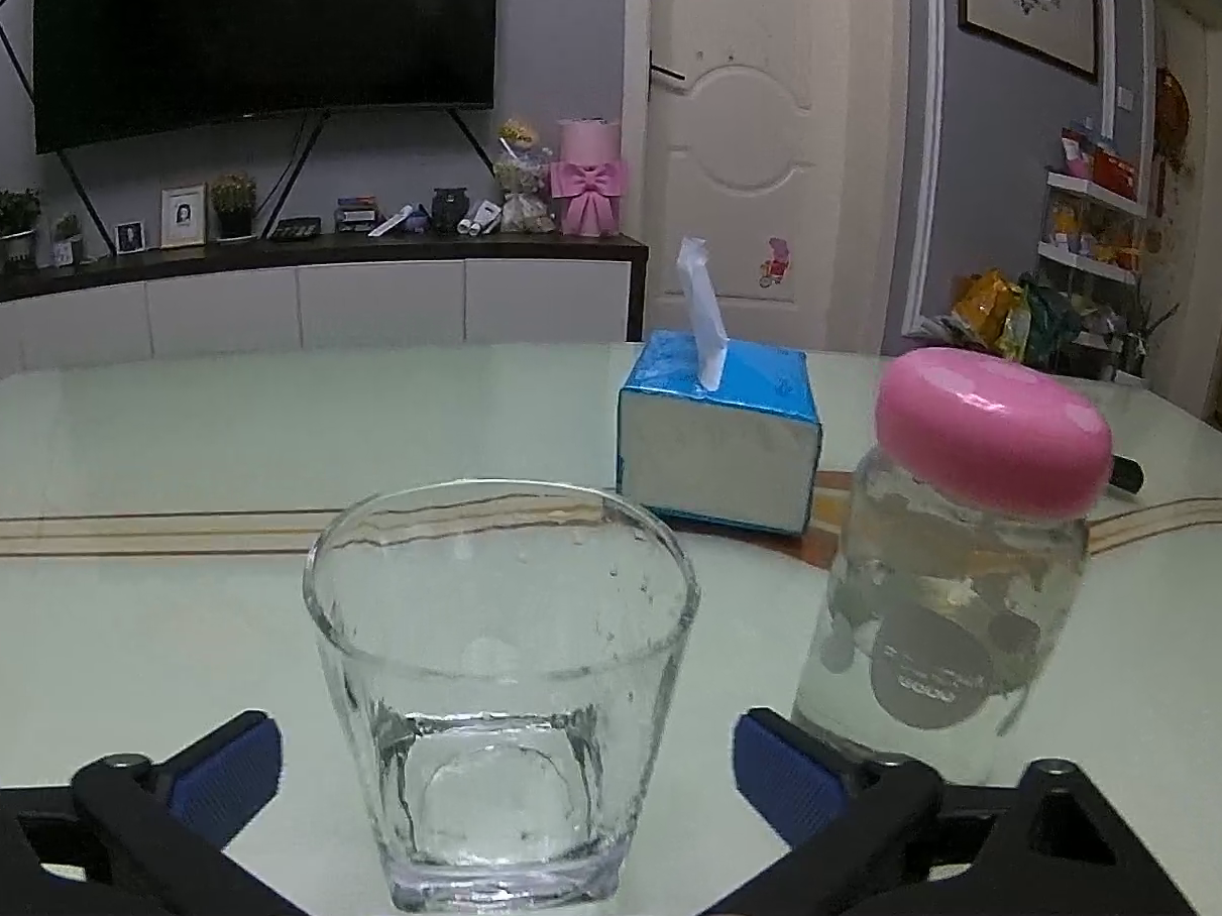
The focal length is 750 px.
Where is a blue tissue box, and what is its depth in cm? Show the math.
Position in the image: (734, 457)
Endpoints: (618, 414), (819, 446)
Apparent size = sqrt((819 - 618)^2 + (446 - 414)^2) = 204 px
Physical size ≈ 8.3 cm
Depth = focal length * physical size / apparent size = 750 * 8.3 / 204 = 30.5 cm
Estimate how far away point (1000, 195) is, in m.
2.22
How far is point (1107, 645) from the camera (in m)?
0.24
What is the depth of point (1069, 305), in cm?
229.1
